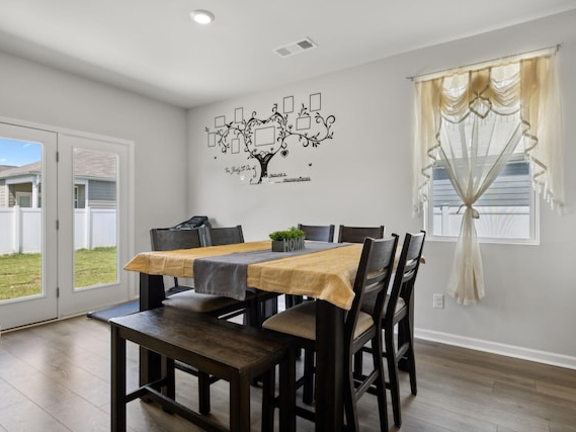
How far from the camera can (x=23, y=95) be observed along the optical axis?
3.39 meters

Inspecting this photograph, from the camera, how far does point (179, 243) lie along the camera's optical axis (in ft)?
8.25

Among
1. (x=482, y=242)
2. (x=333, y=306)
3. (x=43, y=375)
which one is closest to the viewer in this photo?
(x=333, y=306)

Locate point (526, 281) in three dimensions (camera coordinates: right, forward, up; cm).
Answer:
(186, 266, -51)

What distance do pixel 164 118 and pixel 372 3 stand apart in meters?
3.18

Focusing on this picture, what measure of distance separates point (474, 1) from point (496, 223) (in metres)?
1.67

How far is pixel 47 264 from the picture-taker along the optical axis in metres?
3.58

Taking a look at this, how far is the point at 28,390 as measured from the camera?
86.5 inches

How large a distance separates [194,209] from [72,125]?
1.74m

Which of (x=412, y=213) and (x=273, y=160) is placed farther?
(x=273, y=160)

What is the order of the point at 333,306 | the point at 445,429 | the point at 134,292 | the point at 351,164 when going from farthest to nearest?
the point at 134,292
the point at 351,164
the point at 445,429
the point at 333,306

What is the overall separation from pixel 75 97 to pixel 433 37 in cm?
362

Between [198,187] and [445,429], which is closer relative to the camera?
[445,429]

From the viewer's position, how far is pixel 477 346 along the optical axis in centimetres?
283

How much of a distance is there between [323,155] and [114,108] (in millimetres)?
2529

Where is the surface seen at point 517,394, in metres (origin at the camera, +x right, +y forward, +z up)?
(1.43, 2.13, -1.11)

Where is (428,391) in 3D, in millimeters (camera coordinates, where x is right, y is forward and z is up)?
(888, 2168, -1103)

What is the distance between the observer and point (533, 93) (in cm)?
257

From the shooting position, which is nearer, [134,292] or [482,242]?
[482,242]

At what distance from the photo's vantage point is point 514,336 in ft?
8.86

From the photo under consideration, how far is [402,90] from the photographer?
3.20 meters

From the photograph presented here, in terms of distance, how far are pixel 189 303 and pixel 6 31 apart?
2747mm

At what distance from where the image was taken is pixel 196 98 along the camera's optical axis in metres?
4.54
